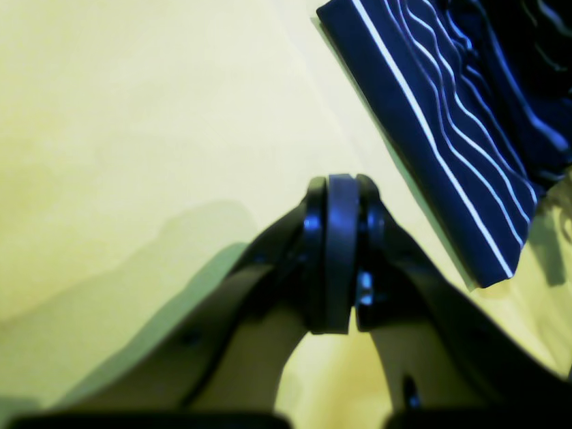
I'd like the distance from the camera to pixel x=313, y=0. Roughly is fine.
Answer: 0.22 m
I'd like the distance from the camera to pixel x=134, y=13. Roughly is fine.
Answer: 0.16 m
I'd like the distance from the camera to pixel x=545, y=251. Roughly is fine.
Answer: 0.29 m
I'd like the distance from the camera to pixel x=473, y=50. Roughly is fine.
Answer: 0.28 m
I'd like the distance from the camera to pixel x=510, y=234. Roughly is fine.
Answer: 0.24 m
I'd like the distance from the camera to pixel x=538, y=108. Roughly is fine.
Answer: 0.26 m
